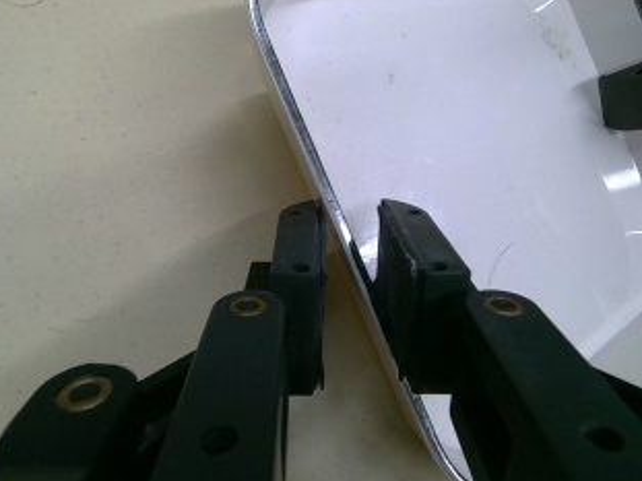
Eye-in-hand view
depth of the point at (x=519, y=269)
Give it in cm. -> 13.7 cm
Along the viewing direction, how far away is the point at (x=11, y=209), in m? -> 0.097 m
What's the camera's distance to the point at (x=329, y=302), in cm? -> 11.4 cm
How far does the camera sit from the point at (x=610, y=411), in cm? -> 4.9 cm
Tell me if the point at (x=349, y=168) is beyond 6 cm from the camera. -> yes
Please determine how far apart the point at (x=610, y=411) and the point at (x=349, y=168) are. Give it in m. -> 0.081 m
